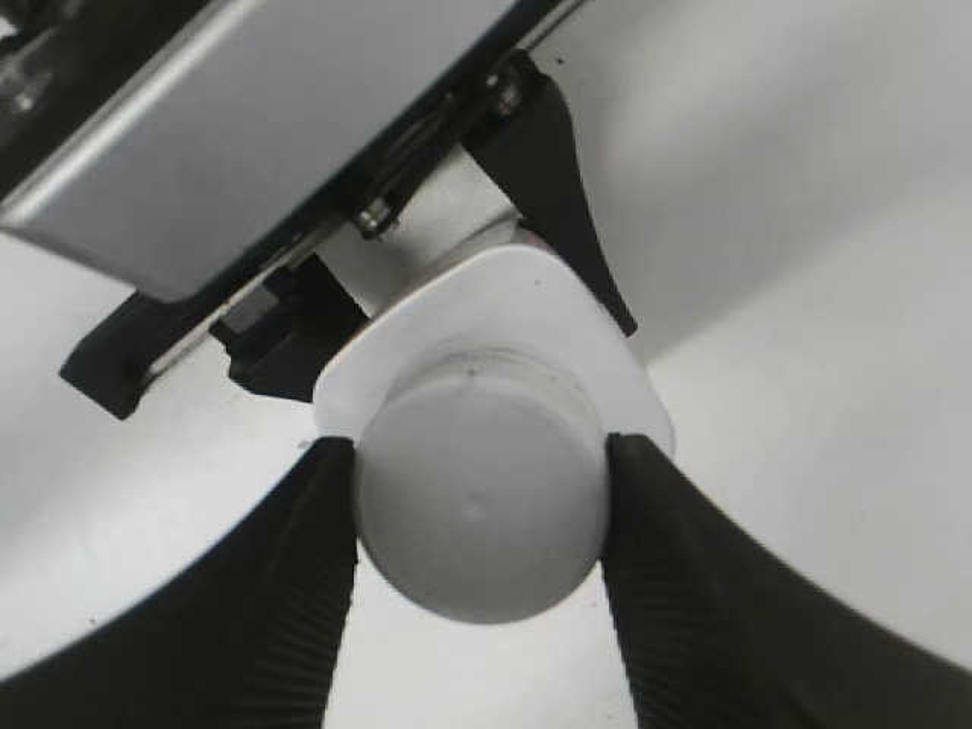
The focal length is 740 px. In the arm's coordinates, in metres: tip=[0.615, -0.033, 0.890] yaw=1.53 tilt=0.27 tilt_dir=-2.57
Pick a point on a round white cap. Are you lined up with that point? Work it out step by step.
Round white cap: at (479, 492)
Going straight down, the gripper lands at: (482, 492)
Gap right in the picture ≈ 0.001 m
Gap up in the picture ≈ 0.006 m
Picture right, in the arm's axes = (cos(yaw), sin(yaw)) = (cos(1.53), sin(1.53)) = (0.041, 0.999)
Picture up, in the arm's axes = (-sin(yaw), cos(yaw)) = (-0.999, 0.041)
Move = gap right * picture right + gap up * picture up = 0.001 * (0.041, 0.999) + 0.006 * (-0.999, 0.041) = (-0.006, 0.001) m
Target = tip + move = (0.615, -0.033) + (-0.006, 0.001) = (0.609, -0.032) m
Length of the move = sqrt((-0.006)^2 + 0.001^2) = 0.006 m
Lined up (within 0.02 m)? 0.006 < 0.02, so yes
